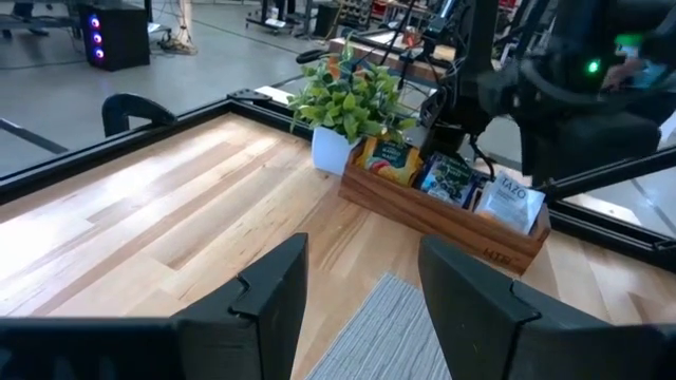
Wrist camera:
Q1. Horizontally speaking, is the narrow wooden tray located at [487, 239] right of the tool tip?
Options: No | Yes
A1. Yes

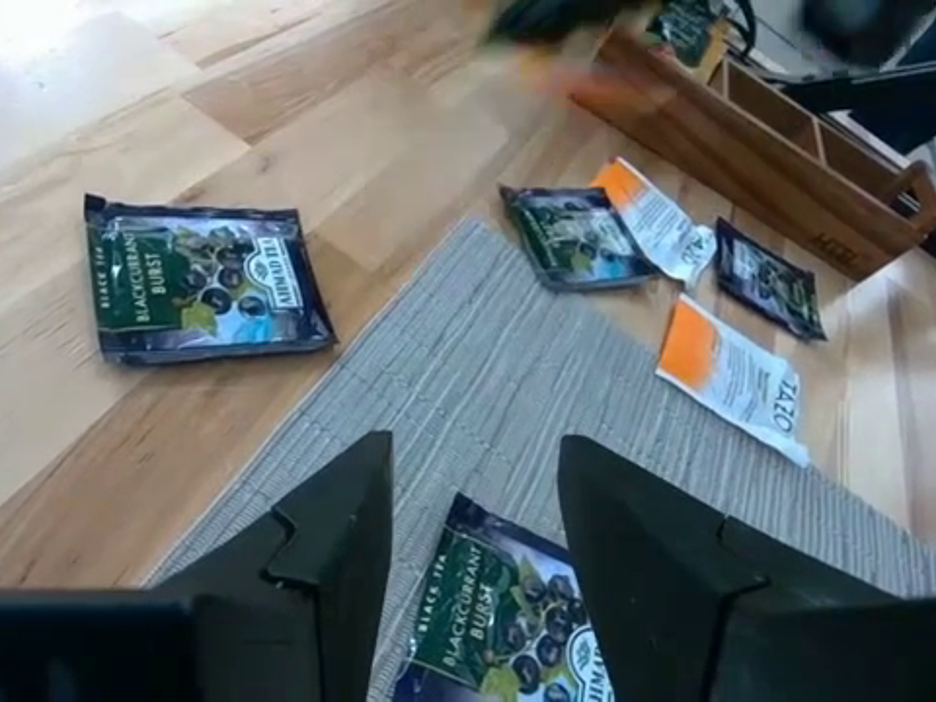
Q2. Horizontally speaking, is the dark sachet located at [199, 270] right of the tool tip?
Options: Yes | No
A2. No

